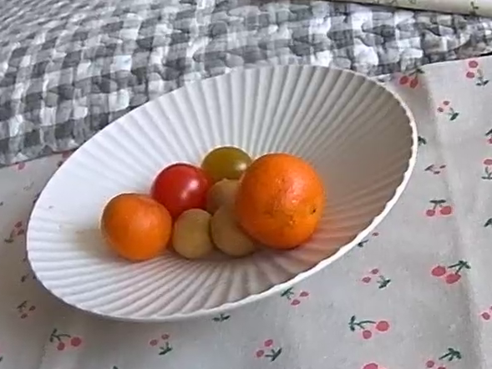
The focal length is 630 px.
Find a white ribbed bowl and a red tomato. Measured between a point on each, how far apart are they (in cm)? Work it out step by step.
White ribbed bowl: at (346, 123), depth ≈ 34.3 cm
Red tomato: at (179, 188), depth ≈ 33.6 cm
Difference across the image ≈ 10.1 cm
Depth difference = 34.3 − 33.6 = 0.7 cm
Straight-line distance = √(difference across the image² + depth difference²) = √(10.1² + 0.7²) = 10.1 cm
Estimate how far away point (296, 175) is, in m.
0.274
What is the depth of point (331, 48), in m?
0.412
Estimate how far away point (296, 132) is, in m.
0.368
